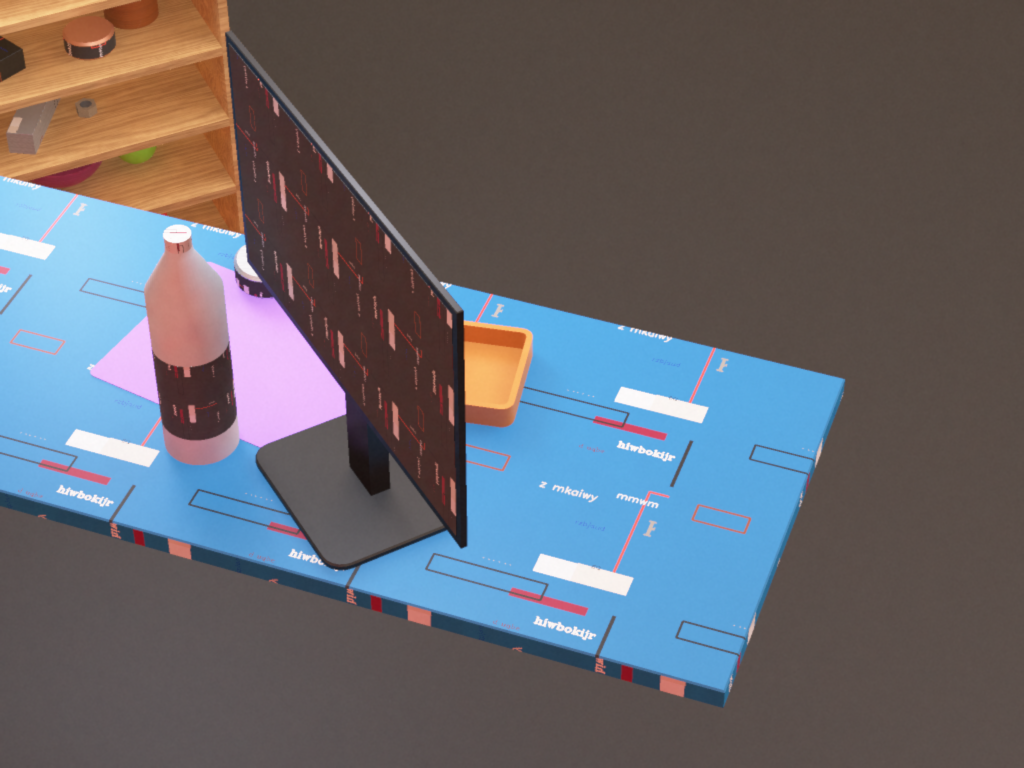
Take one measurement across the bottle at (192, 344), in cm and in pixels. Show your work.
True span ≈ 8.6 cm
Endpoints: (152, 349), (229, 340)
Span in the image = √((229 − 152)² + (349 − 340)²) = 78 px
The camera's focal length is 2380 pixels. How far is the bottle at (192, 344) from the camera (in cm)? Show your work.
Distance = focal length × true span ÷ span in the image = 2380 × 8.6 ÷ 78 = 262.4 cm
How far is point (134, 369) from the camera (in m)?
2.88
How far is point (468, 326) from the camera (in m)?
2.90
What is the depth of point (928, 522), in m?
3.77
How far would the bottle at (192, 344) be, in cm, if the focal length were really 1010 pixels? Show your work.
Distance = focal length × true span ÷ span in the image = 1010 × 8.6 ÷ 78 = 111.4 cm
